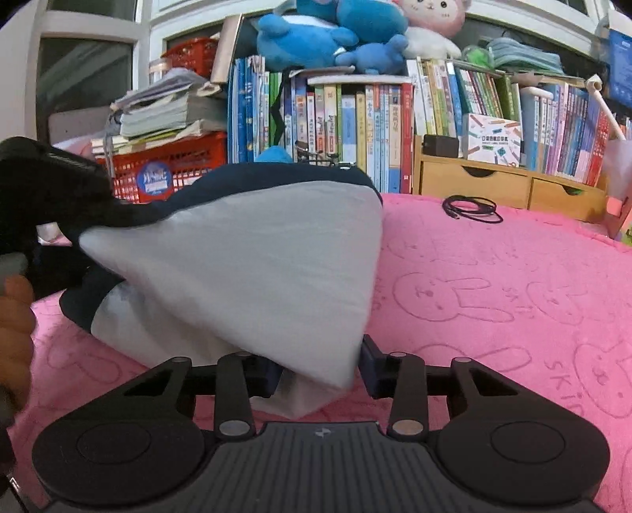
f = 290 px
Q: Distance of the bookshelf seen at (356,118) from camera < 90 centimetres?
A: yes
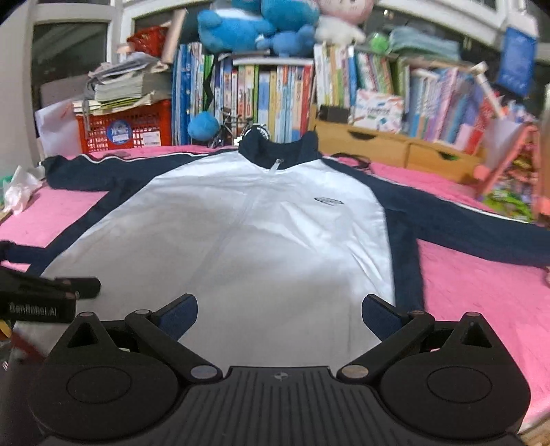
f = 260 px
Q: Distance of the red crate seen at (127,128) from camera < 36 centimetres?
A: no
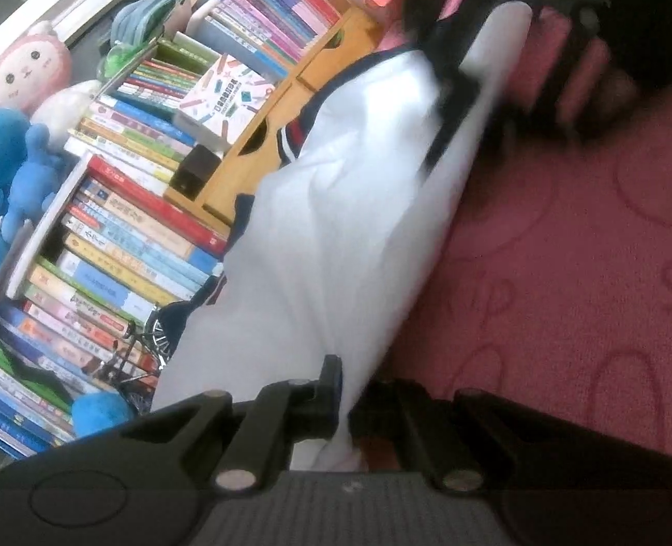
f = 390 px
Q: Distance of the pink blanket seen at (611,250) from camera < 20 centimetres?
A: yes
